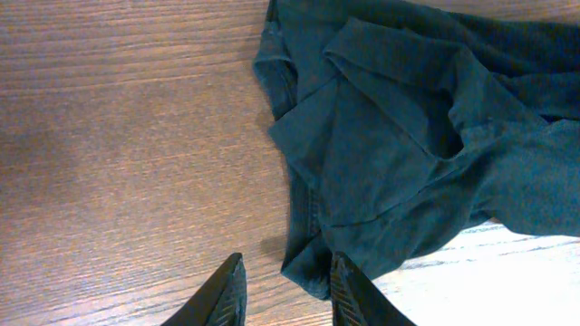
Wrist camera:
How far must I translate sideways so my jaws align with the garment at (423, 95)? Answer: Something like 9.4 centimetres to the right.
Vertical misalignment, gripper frame, to the garment at (423, 95): how much and which way? Answer: Roughly 2.5 centimetres up.
tcp to the garment at (423, 95) along the approach axis, how far Answer: Close to 13.6 centimetres.
